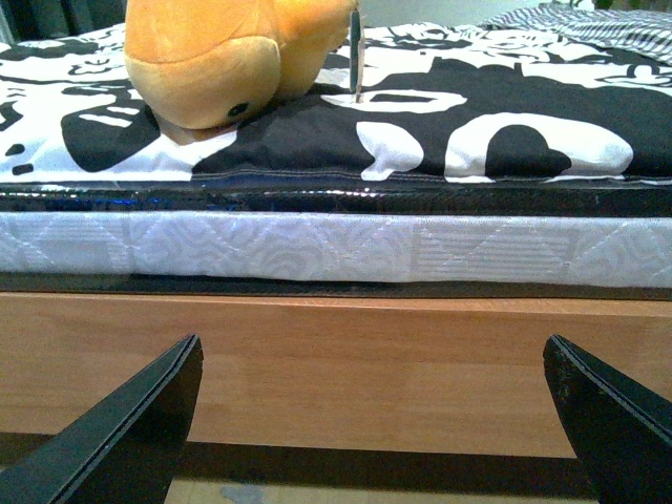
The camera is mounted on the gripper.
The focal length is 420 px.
Input: Next, the distance between the surface at column 375, row 289 and the surface at column 139, row 214. [cm]
Output: 17.3
Input: Say the depth of the surface at column 230, row 21. [cm]
Output: 25.7
Input: Can you measure the surface at column 444, row 380 to the surface at column 230, row 21, in cm?
Output: 29.4
Input: In the actual world, the surface at column 197, row 383 is how far from the surface at column 459, row 144, in cm?
Output: 23.6
Input: depth of the surface at column 197, row 383
[cm]
Output: 9.5
Input: I want to know how far the surface at column 459, row 144 is from the camera. [cm]
Output: 27.5
Input: Is the gap between the camera and the surface at column 444, row 380 smaller than 80 cm? True or false?
Output: true
Input: What's the camera's distance to the surface at column 609, row 340, in cm?
Output: 29.9
